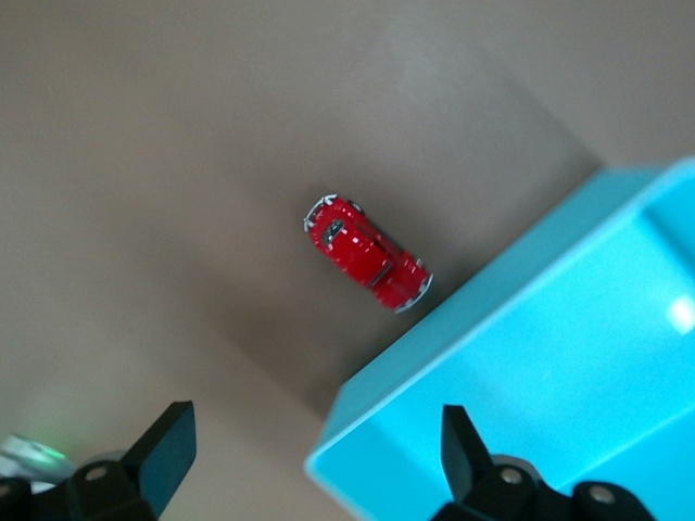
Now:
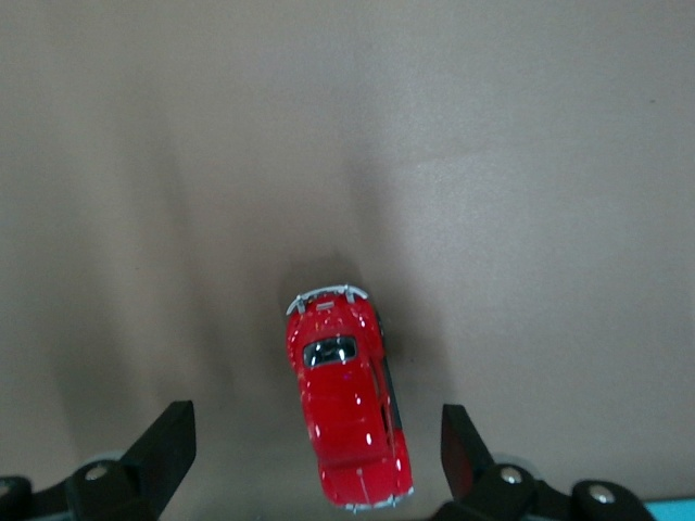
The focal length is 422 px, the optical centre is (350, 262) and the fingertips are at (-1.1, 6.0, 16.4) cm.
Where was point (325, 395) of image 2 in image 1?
[344, 255]
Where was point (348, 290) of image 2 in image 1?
[325, 199]
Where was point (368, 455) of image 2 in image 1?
[387, 268]
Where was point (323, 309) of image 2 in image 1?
[320, 216]
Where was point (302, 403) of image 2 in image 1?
[335, 264]
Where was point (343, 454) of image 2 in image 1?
[374, 276]
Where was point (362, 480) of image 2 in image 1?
[394, 284]
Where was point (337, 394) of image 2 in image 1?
[350, 251]
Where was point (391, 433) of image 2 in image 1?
[391, 252]
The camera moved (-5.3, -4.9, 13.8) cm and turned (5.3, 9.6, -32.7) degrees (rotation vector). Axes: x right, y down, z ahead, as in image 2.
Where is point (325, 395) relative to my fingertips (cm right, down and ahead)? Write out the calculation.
Same point in image 1: (344, 255)
Lens distortion: small
With the camera's turn undone = (344, 255) rotated by (-5.3, -9.6, 32.7) degrees = (270, 270)
Shift in y = 270 - 395 = -125 px
Pixels from centre = 270 - 262 = 8 px
Depth = (focal length * move down - pixels from centre * move ahead) / shift = (422 * (-4.9) - 8 * 13.8) / (-125) = (-2067.8 - 110.4) / (-125) = -2178.2 / (-125) = 17.4 cm
Right of the camera = (x - centre x) * depth / focal length = (325 - 350) * 17.4 / 422 = -1.0 cm
Down from the camera = (y - centre y) * depth / focal length = (395 - 262) * 17.4 / 422 = 5.5 cm
From the fingertips = (right, down, depth) - fingertips = (-1.0, 5.5, 17.4) - (-1.1, 6.0, 16.4) = (0.1, -0.5, 1.0) cm
Between the fingers? maybe
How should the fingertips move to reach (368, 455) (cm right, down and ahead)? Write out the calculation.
Same point in image 1: (387, 268)
Lens distortion: small
With the camera's turn undone = (387, 268) rotated by (-5.3, -9.6, 32.7) degrees = (300, 305)
Shift in y = 305 - 455 = -150 px
Pixels from centre = 305 - 262 = 43 px
Depth = (focal length * move down - pixels from centre * move ahead) / shift = (422 * (-4.9) - 43 * 13.8) / (-150) = (-2067.8 - 593.4) / (-150) = -2661.2 / (-150) = 17.7 cm
Right of the camera = (x - centre x) * depth / focal length = (368 - 350) * 17.7 / 422 = 0.8 cm
Down from the camera = (y - centre y) * depth / focal length = (455 - 262) * 17.7 / 422 = 8.1 cm
From the fingertips = (right, down, depth) - fingertips = (0.8, 8.1, 17.7) - (-1.1, 6.0, 16.4) = (1.9, 2.1, 1.3) cm
Between the fingers? no
